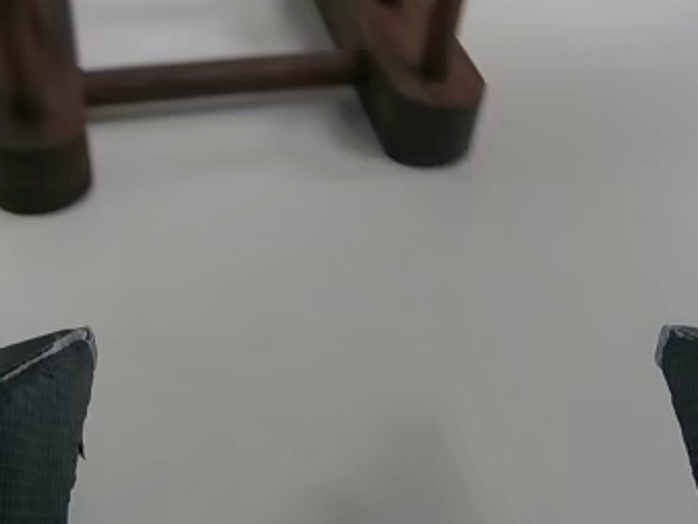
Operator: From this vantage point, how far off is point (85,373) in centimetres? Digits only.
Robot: 9.9
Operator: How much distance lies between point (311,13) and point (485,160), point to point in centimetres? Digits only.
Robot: 8.3
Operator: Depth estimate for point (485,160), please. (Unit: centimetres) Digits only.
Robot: 21.4
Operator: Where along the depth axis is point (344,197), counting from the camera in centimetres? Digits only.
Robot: 19.8
